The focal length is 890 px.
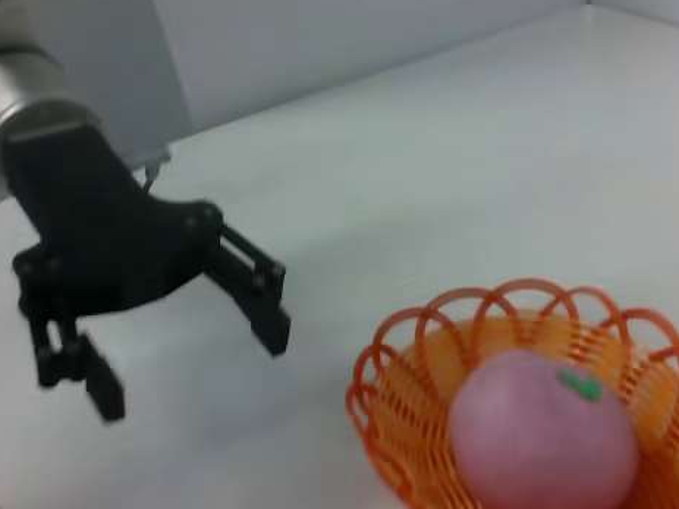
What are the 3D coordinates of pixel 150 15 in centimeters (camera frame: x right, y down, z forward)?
(-16.8, -21.3, 78.7)

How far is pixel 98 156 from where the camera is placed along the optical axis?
0.37 m

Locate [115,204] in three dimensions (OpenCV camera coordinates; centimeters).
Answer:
(-9.0, -2.0, 35.2)

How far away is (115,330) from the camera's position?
52.3 centimetres

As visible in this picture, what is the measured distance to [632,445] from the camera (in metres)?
0.30

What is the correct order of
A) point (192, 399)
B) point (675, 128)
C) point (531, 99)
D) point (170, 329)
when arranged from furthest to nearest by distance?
point (531, 99), point (675, 128), point (170, 329), point (192, 399)

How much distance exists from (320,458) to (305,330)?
103mm

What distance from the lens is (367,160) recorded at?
2.165ft

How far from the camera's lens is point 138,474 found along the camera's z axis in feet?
1.31

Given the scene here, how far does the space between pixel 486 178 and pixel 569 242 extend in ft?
0.36

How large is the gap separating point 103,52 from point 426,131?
1.425ft

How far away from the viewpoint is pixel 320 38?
82.8 cm

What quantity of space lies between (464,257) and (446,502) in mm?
203

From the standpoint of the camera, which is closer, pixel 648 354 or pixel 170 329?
pixel 648 354

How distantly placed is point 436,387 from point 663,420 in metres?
0.09

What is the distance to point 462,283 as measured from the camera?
47.7 cm

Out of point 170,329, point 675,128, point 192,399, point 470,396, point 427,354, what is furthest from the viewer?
point 675,128

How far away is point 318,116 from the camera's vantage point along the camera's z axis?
775mm

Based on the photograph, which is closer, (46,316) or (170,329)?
(46,316)

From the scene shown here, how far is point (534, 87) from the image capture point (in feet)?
2.33

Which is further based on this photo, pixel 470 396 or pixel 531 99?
pixel 531 99

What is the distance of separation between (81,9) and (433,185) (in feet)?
1.72

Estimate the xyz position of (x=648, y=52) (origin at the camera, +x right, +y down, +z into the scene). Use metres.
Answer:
(0.244, -0.160, 0.717)
